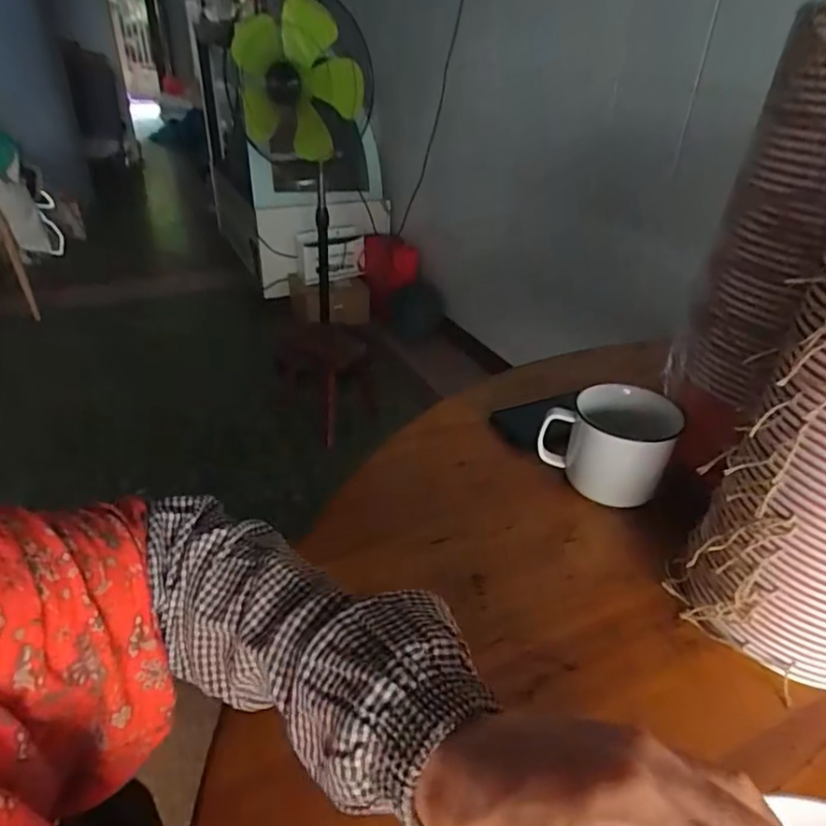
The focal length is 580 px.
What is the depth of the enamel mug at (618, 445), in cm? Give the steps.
Endpoints: (547, 412), (666, 466)
Physical span ≈ 14.0 cm
Span in the image = √((666 − 547)² + (466 − 412)²) = 131 px
Distance = focal length × physical span / span in the image = 580 × 14.0 / 131 = 62.0 cm
